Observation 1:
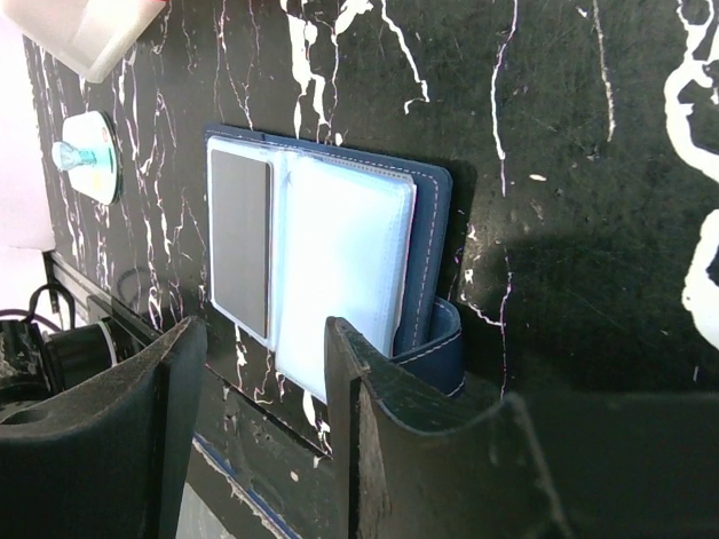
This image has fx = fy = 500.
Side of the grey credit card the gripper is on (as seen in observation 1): right
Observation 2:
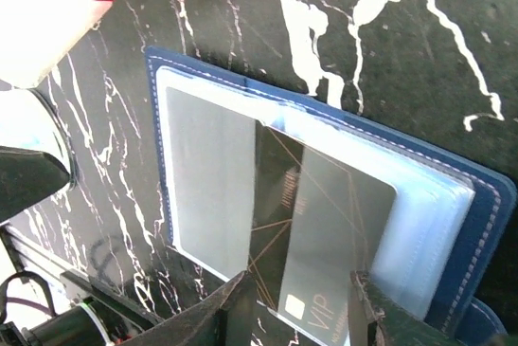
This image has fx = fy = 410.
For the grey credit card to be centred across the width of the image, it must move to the left.
